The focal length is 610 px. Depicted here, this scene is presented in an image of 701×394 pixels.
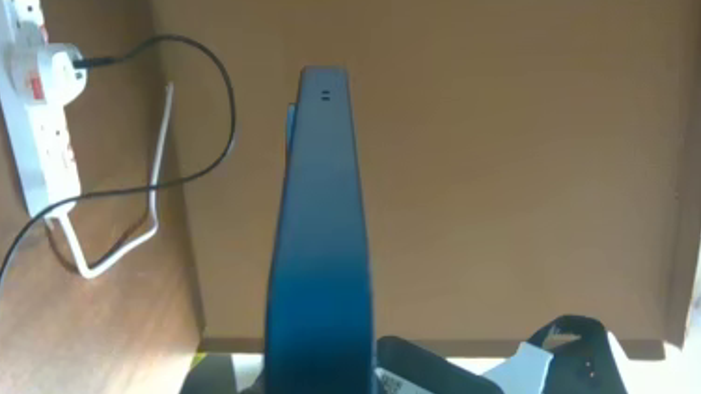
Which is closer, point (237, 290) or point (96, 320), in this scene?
point (96, 320)

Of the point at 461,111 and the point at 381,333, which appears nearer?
the point at 461,111

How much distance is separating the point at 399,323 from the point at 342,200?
96.0 centimetres

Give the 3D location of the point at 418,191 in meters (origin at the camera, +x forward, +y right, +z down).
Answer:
(0.935, 0.104, -0.009)

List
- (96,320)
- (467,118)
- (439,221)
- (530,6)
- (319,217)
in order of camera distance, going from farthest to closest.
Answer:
(439,221) > (467,118) > (530,6) > (96,320) > (319,217)

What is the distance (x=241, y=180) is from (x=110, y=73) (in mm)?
286

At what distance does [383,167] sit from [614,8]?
390mm

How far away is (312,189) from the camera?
0.09 m

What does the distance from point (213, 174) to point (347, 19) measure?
0.32 metres

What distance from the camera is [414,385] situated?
0.18 m

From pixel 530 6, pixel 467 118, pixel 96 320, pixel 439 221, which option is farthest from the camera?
pixel 439 221

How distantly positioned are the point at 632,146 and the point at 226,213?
0.63m

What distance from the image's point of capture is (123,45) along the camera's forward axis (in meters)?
0.76

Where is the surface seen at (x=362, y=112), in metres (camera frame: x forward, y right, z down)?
(0.898, 0.017, -0.124)

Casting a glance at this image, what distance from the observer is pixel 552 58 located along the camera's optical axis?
86.0 centimetres

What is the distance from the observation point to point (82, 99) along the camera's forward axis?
64.0cm

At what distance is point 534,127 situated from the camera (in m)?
0.89

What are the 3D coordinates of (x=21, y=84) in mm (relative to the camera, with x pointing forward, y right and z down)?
(477, -265, -90)

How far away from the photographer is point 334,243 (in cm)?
7.6

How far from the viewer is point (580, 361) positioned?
0.25m

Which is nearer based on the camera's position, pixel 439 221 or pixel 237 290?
pixel 439 221

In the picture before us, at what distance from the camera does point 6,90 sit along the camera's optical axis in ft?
1.61

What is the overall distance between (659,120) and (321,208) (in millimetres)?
925
